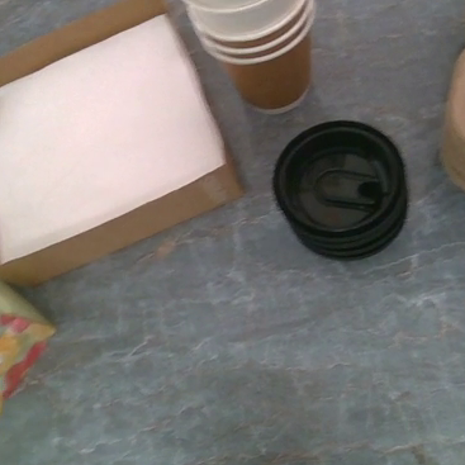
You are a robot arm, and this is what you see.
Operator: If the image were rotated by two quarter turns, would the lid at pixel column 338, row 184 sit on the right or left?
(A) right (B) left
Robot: B
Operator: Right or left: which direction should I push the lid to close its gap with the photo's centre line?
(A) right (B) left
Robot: B
